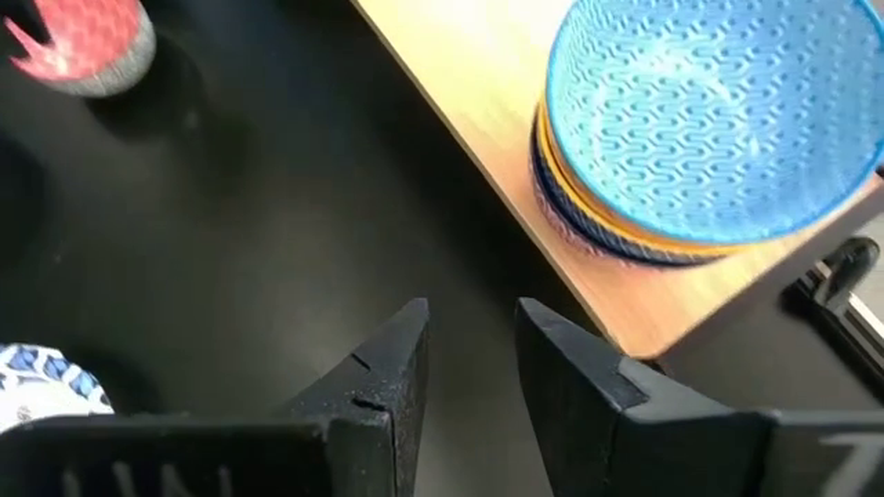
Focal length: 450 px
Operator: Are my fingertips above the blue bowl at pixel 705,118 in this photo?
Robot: No
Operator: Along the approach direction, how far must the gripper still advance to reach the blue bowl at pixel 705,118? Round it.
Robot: 9 cm
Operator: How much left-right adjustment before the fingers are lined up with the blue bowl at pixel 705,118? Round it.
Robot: Right: 9 cm
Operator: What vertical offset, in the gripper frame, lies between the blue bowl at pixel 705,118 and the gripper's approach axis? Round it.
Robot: Up: 4 cm
